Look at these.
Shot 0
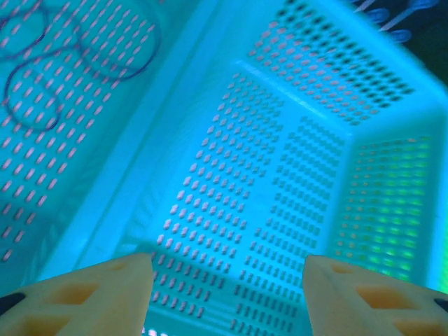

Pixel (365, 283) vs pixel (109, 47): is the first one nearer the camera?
yes
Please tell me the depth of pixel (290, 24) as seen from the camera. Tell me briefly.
About 10.5 inches from the camera.
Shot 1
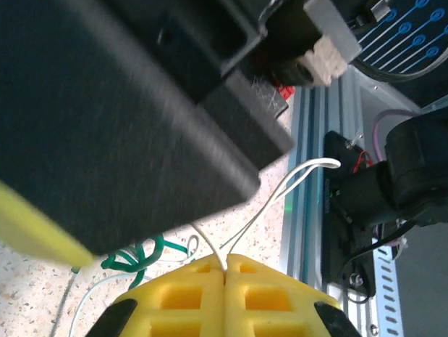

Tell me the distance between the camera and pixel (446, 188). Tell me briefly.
Roughly 8.9 inches.
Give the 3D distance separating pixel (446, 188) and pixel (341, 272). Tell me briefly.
About 4.9 inches, straight-line.
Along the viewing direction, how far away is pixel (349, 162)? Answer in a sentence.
The depth is 14.6 inches.
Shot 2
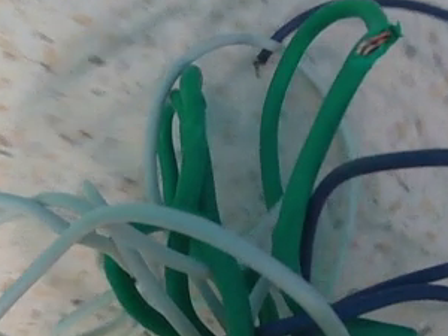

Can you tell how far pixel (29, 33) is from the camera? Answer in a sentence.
It's roughly 4.5 inches from the lens.
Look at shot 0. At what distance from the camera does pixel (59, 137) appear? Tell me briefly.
Close to 9.3 inches.
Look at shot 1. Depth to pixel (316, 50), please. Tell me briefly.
About 2.5 inches from the camera.
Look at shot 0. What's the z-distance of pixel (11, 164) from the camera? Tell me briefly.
About 8.6 inches.
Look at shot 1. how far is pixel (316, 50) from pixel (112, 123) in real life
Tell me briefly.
1.8 inches or so.
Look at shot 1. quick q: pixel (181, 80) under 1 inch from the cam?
no
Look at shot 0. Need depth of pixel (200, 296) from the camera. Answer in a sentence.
It's 10.0 inches away.
